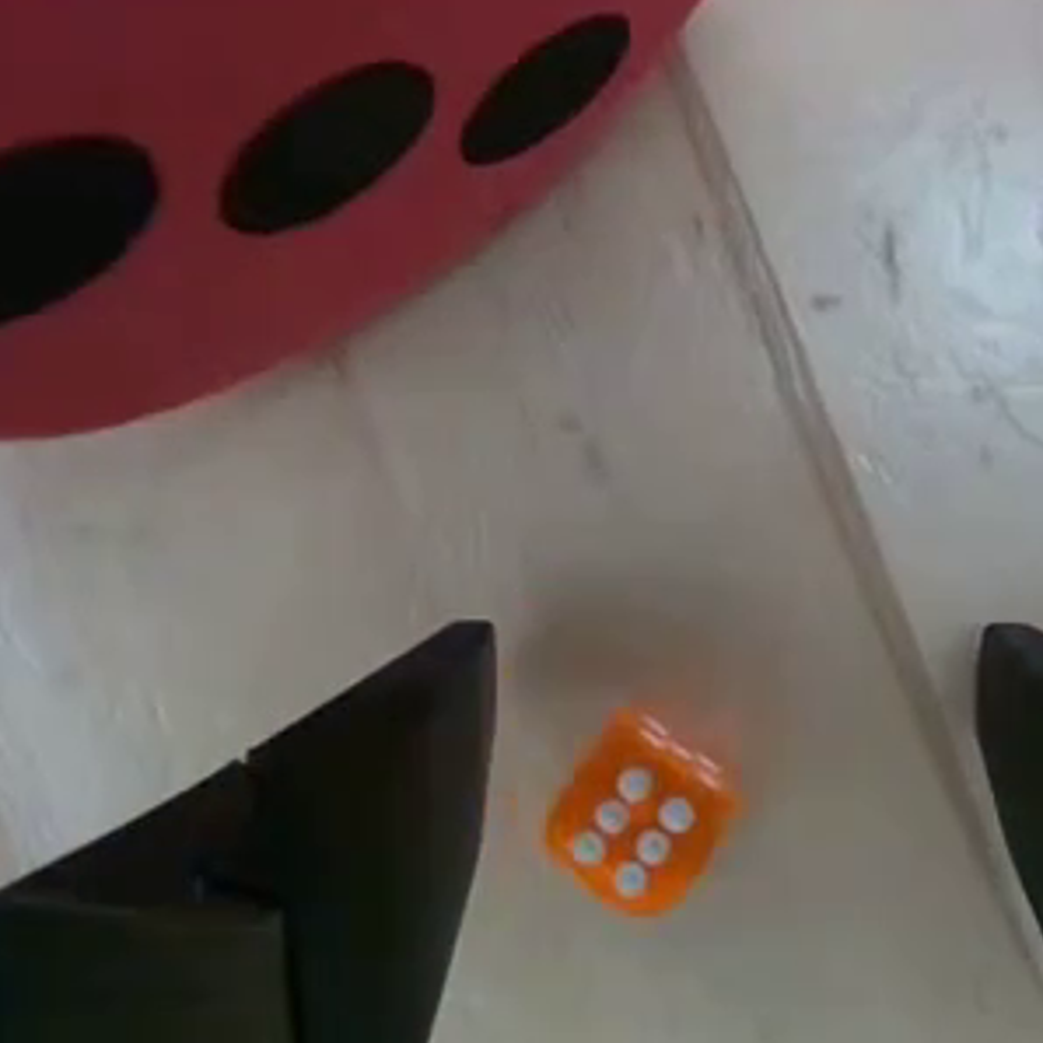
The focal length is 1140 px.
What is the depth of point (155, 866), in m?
0.06
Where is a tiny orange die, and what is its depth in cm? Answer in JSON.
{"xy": [638, 810], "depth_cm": 10.9}
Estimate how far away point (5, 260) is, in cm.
6.3
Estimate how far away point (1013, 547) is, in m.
0.11
